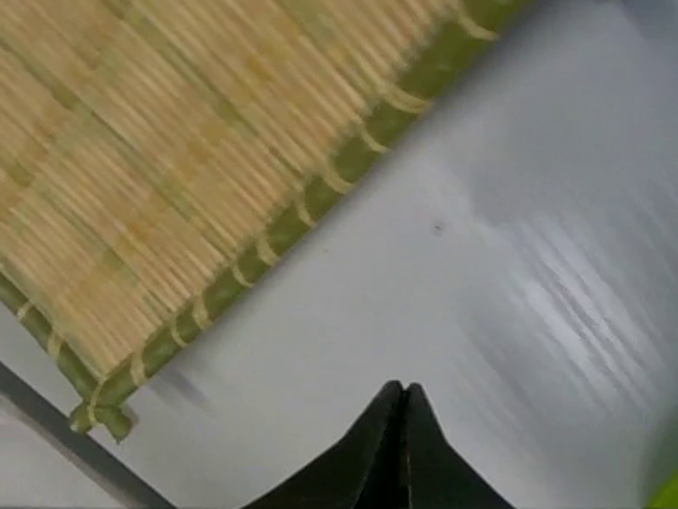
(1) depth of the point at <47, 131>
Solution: about 207 mm
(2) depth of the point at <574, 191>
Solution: about 155 mm
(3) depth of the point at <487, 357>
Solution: about 191 mm
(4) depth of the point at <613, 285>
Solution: about 163 mm
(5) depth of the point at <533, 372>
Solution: about 188 mm
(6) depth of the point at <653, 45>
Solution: about 133 mm
